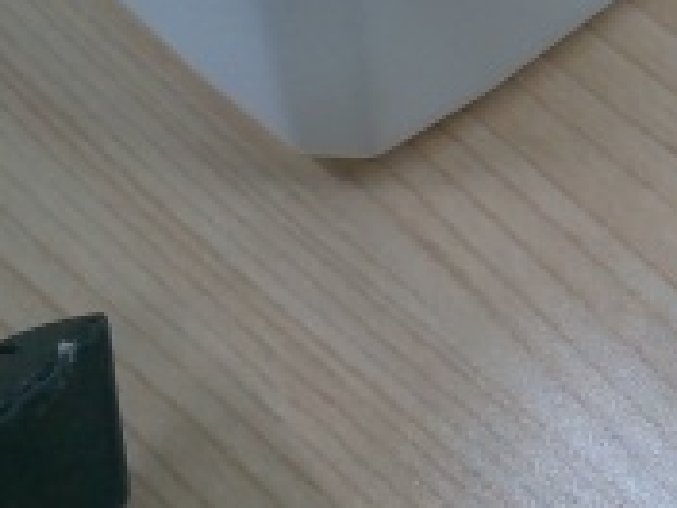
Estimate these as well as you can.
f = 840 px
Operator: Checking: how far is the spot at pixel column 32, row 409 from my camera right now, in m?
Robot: 0.073 m or so.
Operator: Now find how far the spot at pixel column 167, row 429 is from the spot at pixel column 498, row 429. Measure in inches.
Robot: They're about 1.6 in apart.
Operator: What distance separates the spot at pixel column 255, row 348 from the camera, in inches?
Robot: Depth: 4.3 in.
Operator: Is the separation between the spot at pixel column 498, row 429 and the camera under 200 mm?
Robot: Yes.
